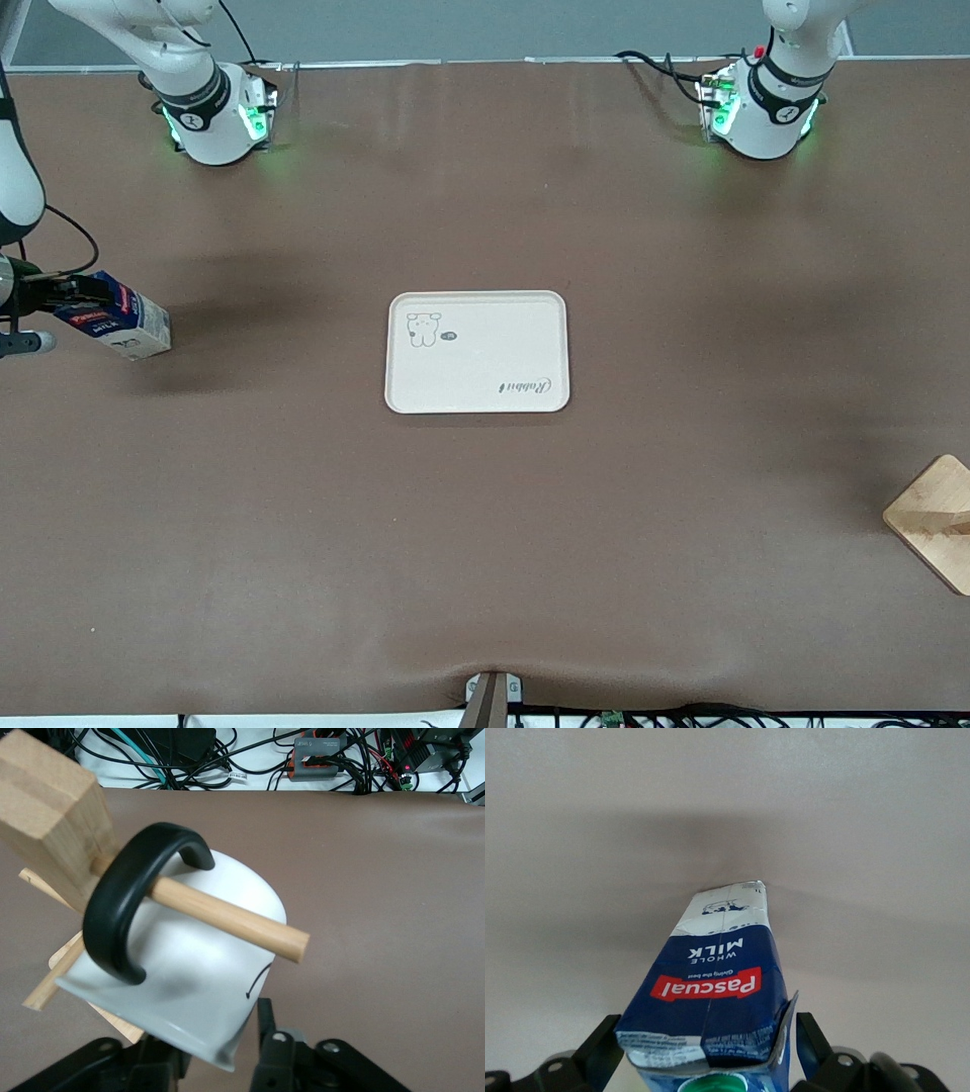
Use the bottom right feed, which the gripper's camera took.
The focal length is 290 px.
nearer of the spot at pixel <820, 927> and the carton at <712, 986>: carton at <712, 986>
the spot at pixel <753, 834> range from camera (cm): 27
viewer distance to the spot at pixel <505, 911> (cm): 33
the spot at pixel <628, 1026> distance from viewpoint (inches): 5
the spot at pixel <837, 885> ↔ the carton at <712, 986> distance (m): 0.19
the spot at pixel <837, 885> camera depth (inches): 11
